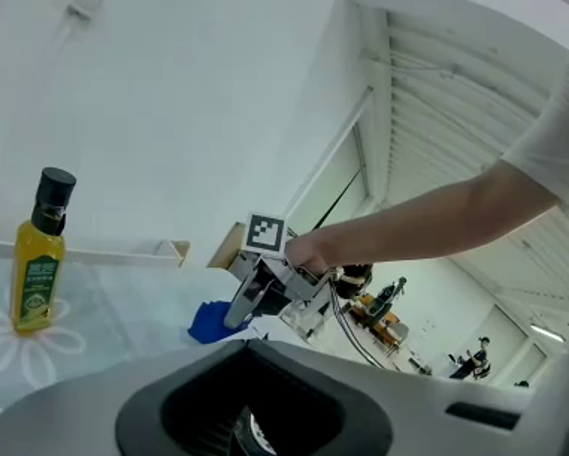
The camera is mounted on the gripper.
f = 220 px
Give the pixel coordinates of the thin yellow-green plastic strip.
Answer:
I don't see the thin yellow-green plastic strip anywhere in the frame.
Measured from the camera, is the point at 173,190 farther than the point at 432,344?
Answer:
No.
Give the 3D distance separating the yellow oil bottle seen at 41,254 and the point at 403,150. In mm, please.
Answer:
Roughly 3660 mm.
